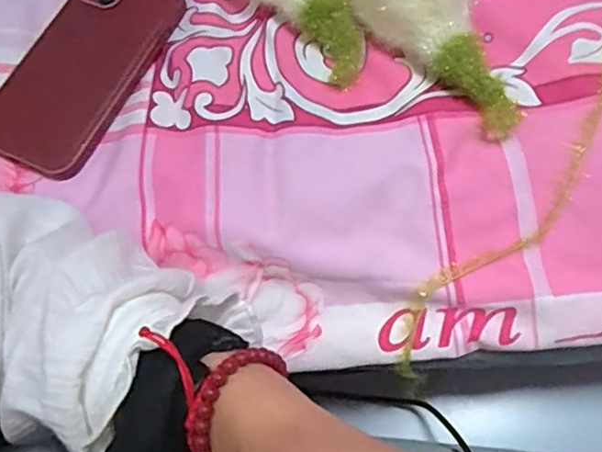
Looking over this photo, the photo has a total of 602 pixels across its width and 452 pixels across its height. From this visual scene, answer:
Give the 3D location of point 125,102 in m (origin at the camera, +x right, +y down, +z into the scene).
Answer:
(-0.107, -0.075, 0.360)

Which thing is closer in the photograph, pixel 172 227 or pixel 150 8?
pixel 172 227

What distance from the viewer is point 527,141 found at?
0.334 meters

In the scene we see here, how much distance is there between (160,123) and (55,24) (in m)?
0.105

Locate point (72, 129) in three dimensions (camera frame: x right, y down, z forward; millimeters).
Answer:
(-135, -58, 352)

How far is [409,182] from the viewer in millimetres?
336

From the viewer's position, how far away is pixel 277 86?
0.361 m

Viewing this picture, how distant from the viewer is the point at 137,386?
225 mm

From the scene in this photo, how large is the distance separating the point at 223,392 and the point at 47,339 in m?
0.084

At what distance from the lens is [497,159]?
1.119 ft

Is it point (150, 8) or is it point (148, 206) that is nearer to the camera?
point (148, 206)

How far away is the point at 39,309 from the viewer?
0.263m

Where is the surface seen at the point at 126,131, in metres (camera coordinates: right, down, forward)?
(-0.104, -0.056, 0.354)

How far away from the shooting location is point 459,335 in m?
0.336

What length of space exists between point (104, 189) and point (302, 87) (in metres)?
0.132

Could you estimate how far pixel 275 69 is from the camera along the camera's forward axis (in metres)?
0.367

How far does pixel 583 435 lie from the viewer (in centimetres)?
51.4

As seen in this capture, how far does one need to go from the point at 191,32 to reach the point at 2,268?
18.2cm

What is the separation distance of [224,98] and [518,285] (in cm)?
20.2
